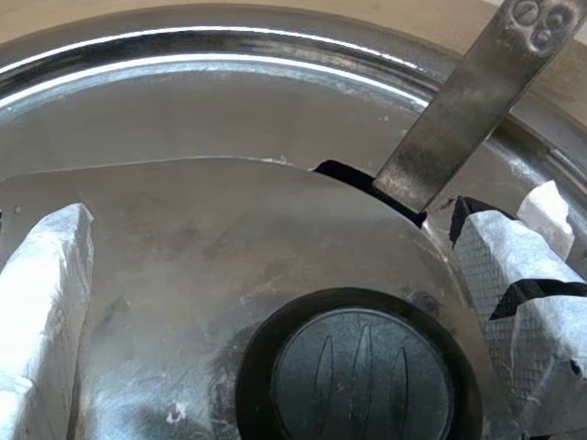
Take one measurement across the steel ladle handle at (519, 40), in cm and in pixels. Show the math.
Physical size ≈ 1.5 cm
Edges: (493, 18), (547, 64)
Size in pixels = √((547 - 493)² + (64 - 18)²) = 71 px
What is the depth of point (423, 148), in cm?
14.9
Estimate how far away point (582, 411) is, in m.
0.078
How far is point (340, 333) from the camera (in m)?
0.114
